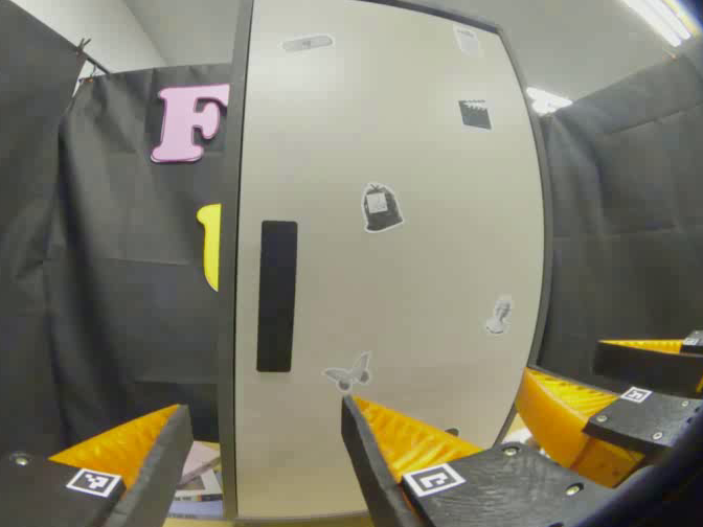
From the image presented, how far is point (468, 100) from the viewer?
36.4 centimetres

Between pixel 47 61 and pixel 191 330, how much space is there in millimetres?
1162

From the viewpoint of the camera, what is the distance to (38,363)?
612 mm

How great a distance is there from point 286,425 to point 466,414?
22.9cm

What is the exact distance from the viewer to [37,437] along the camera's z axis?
526 millimetres

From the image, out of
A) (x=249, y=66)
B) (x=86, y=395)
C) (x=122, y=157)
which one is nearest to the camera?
(x=249, y=66)

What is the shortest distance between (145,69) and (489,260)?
1299mm

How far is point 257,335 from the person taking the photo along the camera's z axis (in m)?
0.31

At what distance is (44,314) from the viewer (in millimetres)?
656

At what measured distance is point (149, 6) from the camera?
141.7 cm

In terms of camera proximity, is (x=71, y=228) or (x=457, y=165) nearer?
(x=457, y=165)

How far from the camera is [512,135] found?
15.03 inches

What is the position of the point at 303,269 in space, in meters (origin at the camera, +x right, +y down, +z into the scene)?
(-0.045, 0.006, 0.320)

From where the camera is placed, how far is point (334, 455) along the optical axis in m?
0.34

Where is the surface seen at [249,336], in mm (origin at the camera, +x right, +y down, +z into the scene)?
(-96, 83, 311)

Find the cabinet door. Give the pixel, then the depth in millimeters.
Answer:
(398, 288), 344 millimeters

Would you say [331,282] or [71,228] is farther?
[71,228]

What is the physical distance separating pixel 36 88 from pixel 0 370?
1007 millimetres
